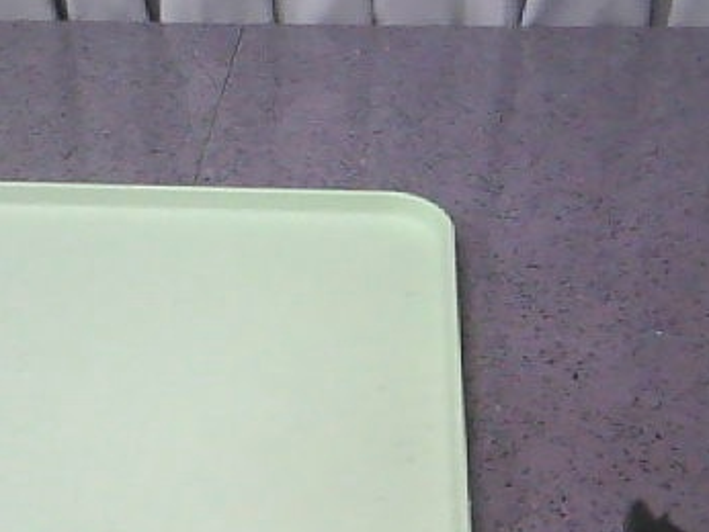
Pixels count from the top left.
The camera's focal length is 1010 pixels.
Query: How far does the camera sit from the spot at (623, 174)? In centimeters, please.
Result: Around 55.0 centimeters
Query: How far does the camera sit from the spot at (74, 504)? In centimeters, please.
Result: Around 36.1 centimeters
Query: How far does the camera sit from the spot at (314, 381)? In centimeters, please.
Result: Around 41.3 centimeters
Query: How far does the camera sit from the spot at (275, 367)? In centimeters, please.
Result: Around 41.9 centimeters
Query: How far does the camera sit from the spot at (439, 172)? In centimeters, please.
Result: Around 55.3 centimeters
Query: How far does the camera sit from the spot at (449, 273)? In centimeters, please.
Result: Around 46.4 centimeters
